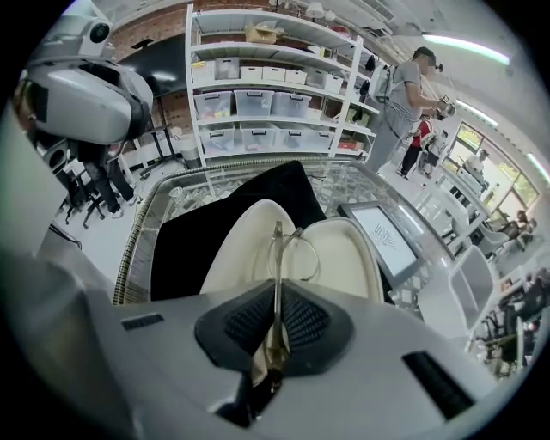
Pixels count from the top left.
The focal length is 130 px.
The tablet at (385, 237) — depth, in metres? ~0.170m.
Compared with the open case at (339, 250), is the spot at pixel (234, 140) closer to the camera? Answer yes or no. No.
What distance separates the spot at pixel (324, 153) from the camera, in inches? ~77.9in.
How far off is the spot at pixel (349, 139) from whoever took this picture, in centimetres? ~208.0cm.
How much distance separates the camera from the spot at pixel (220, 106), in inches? ~42.8in.
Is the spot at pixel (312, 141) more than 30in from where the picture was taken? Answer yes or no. Yes.
